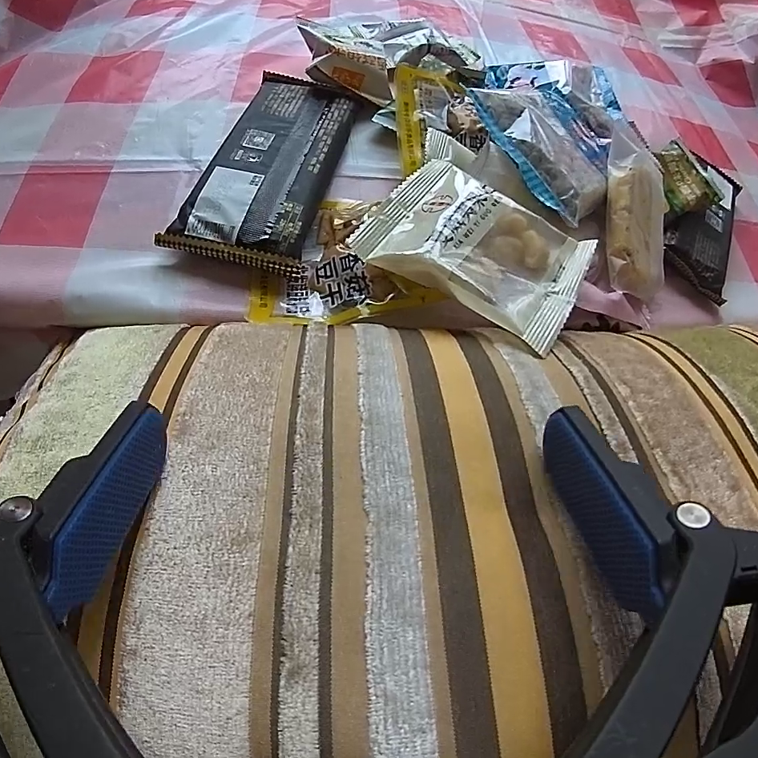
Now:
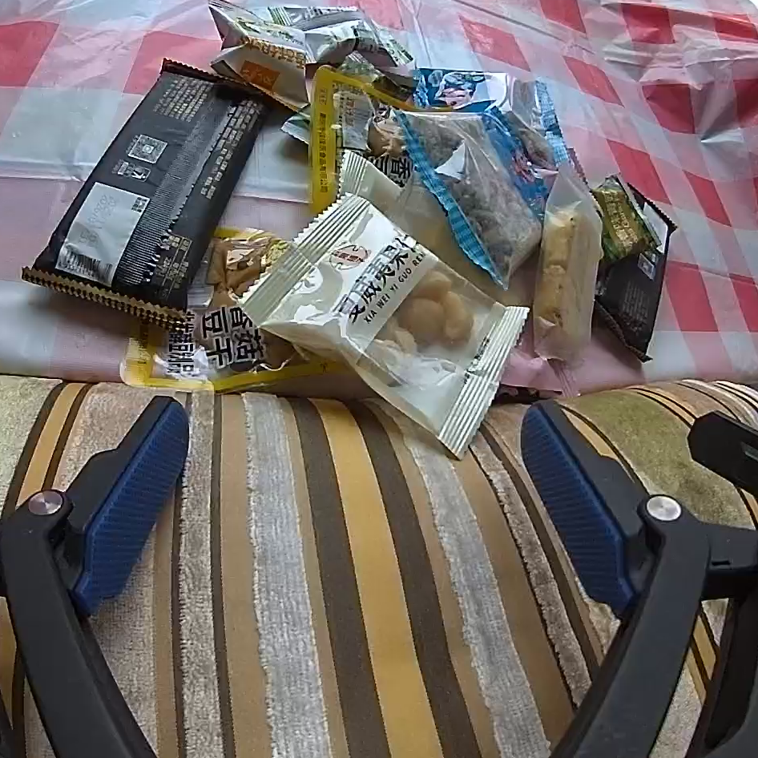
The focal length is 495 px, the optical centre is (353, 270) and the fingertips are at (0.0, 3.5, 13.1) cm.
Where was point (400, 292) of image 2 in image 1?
[483, 227]
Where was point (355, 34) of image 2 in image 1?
[426, 40]
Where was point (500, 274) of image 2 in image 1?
[570, 214]
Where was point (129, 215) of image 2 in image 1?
[247, 189]
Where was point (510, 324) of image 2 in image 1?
[582, 255]
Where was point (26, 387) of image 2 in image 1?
[152, 333]
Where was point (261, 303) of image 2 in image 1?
[366, 242]
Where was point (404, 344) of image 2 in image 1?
[489, 269]
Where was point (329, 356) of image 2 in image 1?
[426, 281]
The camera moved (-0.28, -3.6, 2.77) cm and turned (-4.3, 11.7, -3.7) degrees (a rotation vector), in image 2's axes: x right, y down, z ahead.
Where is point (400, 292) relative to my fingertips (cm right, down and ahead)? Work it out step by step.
In image 1: (483, 227)
Lens distortion: small
With the camera's turn undone = (483, 227) rotated by (4.3, -11.7, 3.7) degrees = (383, 196)
Parallax in y = 196 − 292 = -96 px
Pixels from centre = 196 − 270 = -74 px
Depth = (focal length × move down − pixels from centre × move ahead) / parallax = (495 × (-3.6) − (-74) × 2.77) / (-96) = (-1782 − (-204.98)) / (-96) = -1577.02 / (-96) = 16.4 cm
Right of the camera = (x − centre x) × depth / focal length = (400 − 353) × 16.4 / 495 = 1.6 cm
Down from the camera = (y − centre y) × depth / focal length = (292 − 270) × 16.4 / 495 = 0.7 cm
From the fingertips = (right, down, depth) − fingertips = (1.6, 0.7, 16.4) − (0.0, 3.5, 13.1) = (1.6, -2.8, 3.3) cm
Is that point where the fingertips would close? no
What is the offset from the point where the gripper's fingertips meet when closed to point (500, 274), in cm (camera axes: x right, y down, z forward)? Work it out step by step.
In image 1: (570, 214)
Lens distortion: significant, but it mostly cancels in the depth
With the camera's turn undone = (570, 214) rotated by (4.3, -11.7, 3.7) degrees = (464, 191)
Parallax in y = 191 − 274 = -83 px
Pixels from centre = 191 − 270 = -79 px
Depth = (focal length × move down − pixels from centre × move ahead) / parallax = (495 × (-3.6) − (-79) × 2.77) / (-83) = (-1782 − (-218.83)) / (-83) = -1563.17 / (-83) = 18.8 cm
Right of the camera ≈ 5.8 cm
Down from the camera ≈ 0.2 cm
From the fingertips = (right, down, depth) − fingertips = (5.8, 0.2, 18.8) − (0.0, 3.5, 13.1) = (5.8, -3.3, 5.7) cm
Is that point where the fingertips would close? no
